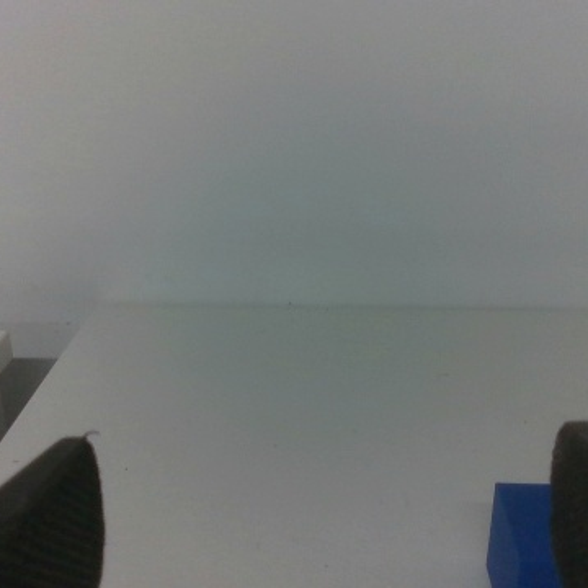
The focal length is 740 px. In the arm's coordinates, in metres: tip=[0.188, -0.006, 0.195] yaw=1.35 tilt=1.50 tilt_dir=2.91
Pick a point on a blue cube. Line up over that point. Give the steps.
Blue cube: pixel (523, 531)
Going straight down, the gripper lands: below the image
Gap right in the image ≈ 0.101 m
Gap up in the image ≈ 0.156 m
Image right, in the arm's axes = (cos(yaw), sin(yaw)) = (cos(1.35), sin(1.35)) = (0.219, 0.976)
Image up, in the arm's axes = (-sin(yaw), cos(yaw)) = (-0.976, 0.219)
Move = gap right × image right + gap up × image up = 0.101 × (0.219, 0.976) + 0.156 × (-0.976, 0.219) = (-0.130, 0.133) m
New position = tip + move = (0.188, -0.006) + (-0.130, 0.133) = (0.058, 0.127) m
Distance to move = √((-0.130)² + 0.133²) = 0.186 m
Lined up already (within 0.02 m)? 0.186 ≥ 0.02, so no
